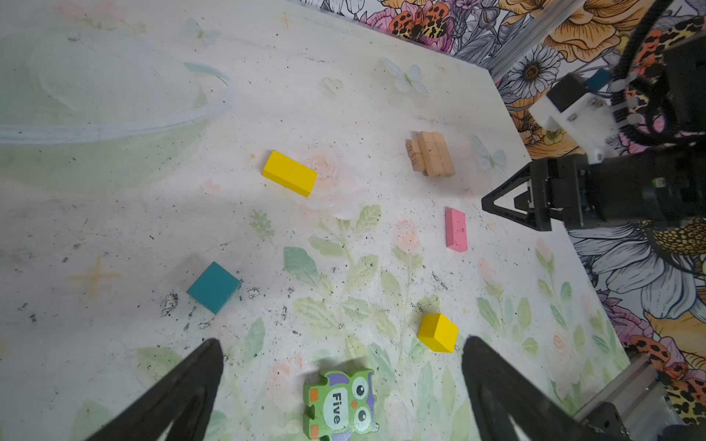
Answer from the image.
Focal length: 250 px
How far apart sideways are the gripper tips and the yellow cube @ (438, 332), and in what direction in centimetres? Return JSON. Use signs: + is right.

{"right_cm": 11.2}

Determine the displacement, expressed in the gripper frame, that brings the fingertips to the green owl block @ (342, 404). Answer in centimetres. Return JSON. Positive means right and down and forward.

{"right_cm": 0.0, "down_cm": 16.5, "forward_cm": 7.0}

How far apart are the fingertips and the teal block @ (213, 287) in centimetres? Return JSON.

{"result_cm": 16.1}

fingertips—the yellow bar @ (289, 173) distance in centimetres? Return JSON.

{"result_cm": 23.6}

How far is the yellow cube @ (438, 332) in front of your fingers, counting only the direction they point in centimetres? Return JSON.

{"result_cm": 13.7}

